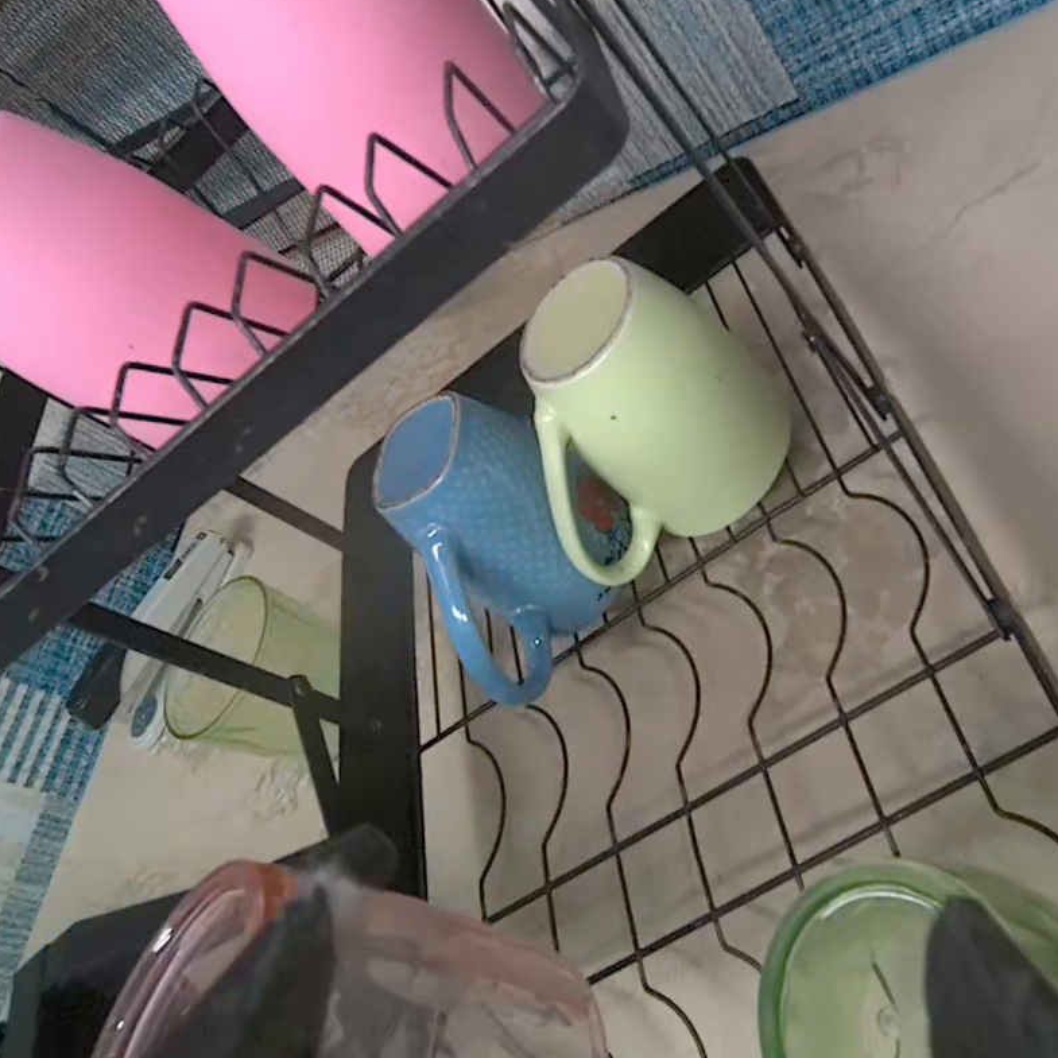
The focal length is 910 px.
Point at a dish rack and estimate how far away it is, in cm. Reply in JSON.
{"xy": [818, 704], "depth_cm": 35.6}
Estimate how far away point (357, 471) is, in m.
0.531
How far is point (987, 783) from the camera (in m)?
0.305
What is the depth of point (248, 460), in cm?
23.4
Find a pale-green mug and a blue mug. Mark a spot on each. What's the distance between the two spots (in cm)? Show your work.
Pale-green mug: at (657, 395), depth ≈ 35.3 cm
Blue mug: at (458, 473), depth ≈ 37.0 cm
Offset across the image ≈ 8.5 cm
Depth offset = 37.0 − 35.3 = 1.7 cm
Total distance = √(offset across the image² + depth offset²) = √(8.5² + 1.7²) = 8.7 cm
